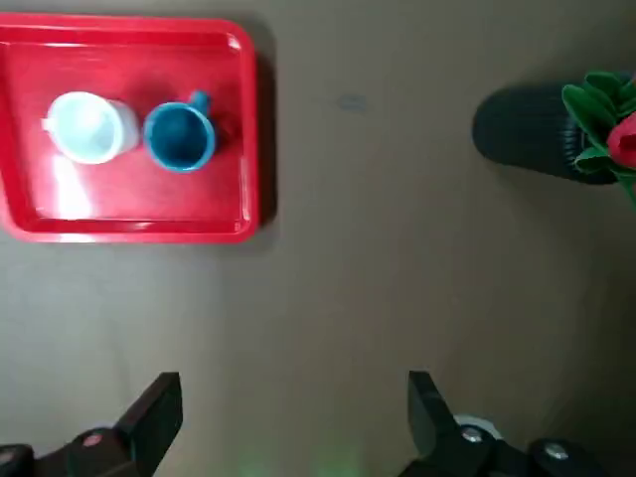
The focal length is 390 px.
Distance and direction, both horizontal and vertical, from the gripper's aim to the blue cup? Tell me briefly. Answer: Approximately 16.8 cm left and 14.3 cm up.
Distance and direction, both horizontal and vertical, from the gripper's aim to the handle located at 200,99? Tell me briefly. Answer: Approximately 12.7 cm left and 17.9 cm up.
would 50 cm of forward travel leave the gripper short of the blue cup
True or false? Answer: false
How far ahead, along the approach direction, is the handle located at 200,99 from the gripper fingers? Tell me briefly. Answer: 29.8 cm in the pointing direction.
